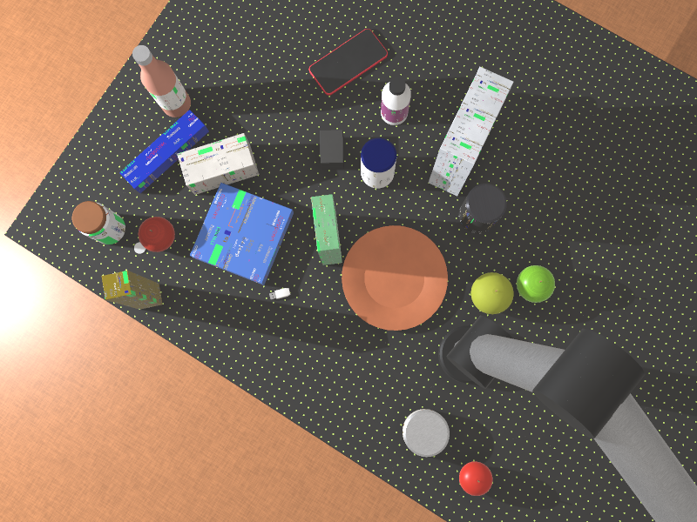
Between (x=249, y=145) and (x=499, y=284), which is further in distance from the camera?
(x=249, y=145)

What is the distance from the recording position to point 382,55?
1449 mm

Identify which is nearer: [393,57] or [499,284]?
[499,284]

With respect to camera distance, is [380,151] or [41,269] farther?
[41,269]

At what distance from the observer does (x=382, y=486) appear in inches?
82.62

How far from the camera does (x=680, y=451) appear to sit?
132.5 cm

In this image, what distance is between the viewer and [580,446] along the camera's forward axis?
133.0 cm

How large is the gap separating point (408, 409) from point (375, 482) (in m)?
0.841

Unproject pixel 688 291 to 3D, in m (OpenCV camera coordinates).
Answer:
(0.654, 0.058, 1.370)

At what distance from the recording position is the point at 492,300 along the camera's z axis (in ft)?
4.285

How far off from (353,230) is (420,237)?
13.2cm

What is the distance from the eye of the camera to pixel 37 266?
7.293ft

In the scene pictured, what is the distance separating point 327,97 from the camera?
4.745ft

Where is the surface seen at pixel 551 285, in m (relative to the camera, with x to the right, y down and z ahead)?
(0.377, 0.046, 1.321)

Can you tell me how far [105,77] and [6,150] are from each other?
39.1cm

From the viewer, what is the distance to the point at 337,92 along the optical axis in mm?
1447

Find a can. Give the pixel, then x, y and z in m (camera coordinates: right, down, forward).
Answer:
(483,208), at (0.244, -0.096, 1.292)

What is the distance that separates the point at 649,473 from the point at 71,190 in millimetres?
1158
